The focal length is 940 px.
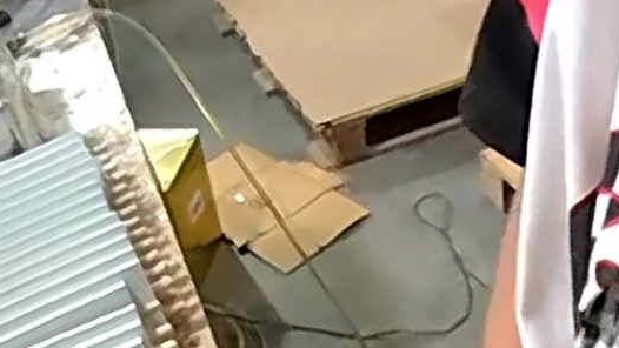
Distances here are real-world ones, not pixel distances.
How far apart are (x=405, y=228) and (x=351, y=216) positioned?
129 mm

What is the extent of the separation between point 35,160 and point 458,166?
1.544 metres

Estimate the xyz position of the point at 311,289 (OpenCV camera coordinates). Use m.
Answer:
(0.003, 0.246, 1.986)

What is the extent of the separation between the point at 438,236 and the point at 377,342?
1.181 ft

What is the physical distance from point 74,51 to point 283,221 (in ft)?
3.469

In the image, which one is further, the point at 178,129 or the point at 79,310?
the point at 178,129

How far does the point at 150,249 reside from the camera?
76.1 cm

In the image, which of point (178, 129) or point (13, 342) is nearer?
point (13, 342)

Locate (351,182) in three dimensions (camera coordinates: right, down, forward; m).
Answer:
(0.101, 0.022, 2.293)

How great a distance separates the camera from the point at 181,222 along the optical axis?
6.655ft

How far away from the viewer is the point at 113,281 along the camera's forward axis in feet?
2.272

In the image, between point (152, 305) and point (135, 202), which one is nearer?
point (152, 305)

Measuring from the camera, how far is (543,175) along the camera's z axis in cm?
29.8

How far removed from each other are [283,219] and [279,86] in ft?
2.307

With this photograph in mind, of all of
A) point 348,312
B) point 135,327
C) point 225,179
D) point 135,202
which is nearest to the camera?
point 135,327

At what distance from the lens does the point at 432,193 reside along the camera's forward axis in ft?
7.275

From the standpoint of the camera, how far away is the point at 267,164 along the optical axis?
2.383m

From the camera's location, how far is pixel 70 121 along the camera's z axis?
103.2cm

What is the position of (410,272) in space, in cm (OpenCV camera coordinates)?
(21.4, 21.0, 201.0)

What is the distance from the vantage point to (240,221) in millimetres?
2189

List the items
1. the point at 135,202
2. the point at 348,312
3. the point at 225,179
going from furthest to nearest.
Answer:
the point at 225,179, the point at 348,312, the point at 135,202

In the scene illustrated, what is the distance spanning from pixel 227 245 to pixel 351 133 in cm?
42.0

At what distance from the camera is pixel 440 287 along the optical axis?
6.395 ft
